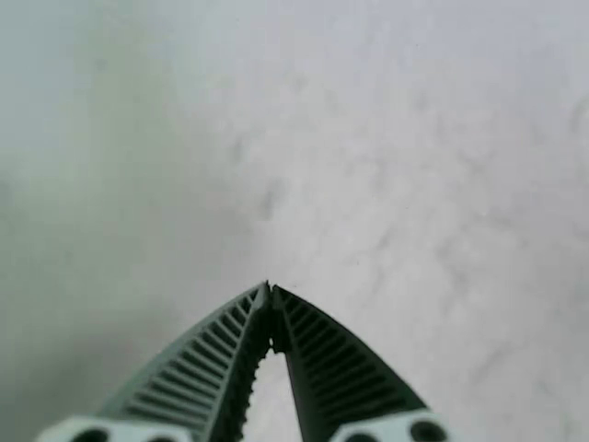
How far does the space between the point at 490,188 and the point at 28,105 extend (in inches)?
7.12

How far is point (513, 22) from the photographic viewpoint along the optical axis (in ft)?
0.544

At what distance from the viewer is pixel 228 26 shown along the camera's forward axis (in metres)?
0.168

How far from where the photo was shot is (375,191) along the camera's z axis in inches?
6.26

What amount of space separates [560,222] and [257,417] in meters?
0.133

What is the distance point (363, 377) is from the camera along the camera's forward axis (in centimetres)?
8.9

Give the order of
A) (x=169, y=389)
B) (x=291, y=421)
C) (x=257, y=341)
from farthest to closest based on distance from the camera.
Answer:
1. (x=291, y=421)
2. (x=257, y=341)
3. (x=169, y=389)

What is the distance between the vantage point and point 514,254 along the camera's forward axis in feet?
0.511

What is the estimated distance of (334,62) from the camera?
0.542 feet

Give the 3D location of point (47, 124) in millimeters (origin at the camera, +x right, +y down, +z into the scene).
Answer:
(-92, -35, 164)

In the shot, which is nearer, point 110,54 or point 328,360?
point 328,360

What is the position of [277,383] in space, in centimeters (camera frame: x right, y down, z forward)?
(-0.3, 6.0, 15.1)

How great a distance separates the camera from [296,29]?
167mm

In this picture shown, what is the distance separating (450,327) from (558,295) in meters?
0.042

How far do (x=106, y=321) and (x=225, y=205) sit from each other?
0.061 m

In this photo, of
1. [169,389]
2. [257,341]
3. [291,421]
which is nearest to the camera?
[169,389]

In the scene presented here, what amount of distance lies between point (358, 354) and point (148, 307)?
9.1 centimetres

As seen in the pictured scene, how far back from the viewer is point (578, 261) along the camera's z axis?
15.5 centimetres

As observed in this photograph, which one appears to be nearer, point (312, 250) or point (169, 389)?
point (169, 389)

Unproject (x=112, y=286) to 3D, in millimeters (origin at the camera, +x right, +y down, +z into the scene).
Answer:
(-64, 26, 157)

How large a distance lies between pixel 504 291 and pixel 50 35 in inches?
7.94

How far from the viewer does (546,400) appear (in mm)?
151

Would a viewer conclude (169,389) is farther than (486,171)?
No
